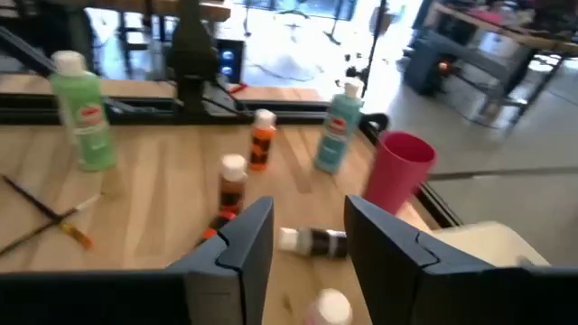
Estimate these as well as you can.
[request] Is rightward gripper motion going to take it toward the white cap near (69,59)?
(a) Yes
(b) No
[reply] b
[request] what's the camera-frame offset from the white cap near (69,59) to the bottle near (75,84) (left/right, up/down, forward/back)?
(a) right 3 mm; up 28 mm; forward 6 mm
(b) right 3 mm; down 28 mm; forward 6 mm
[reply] b
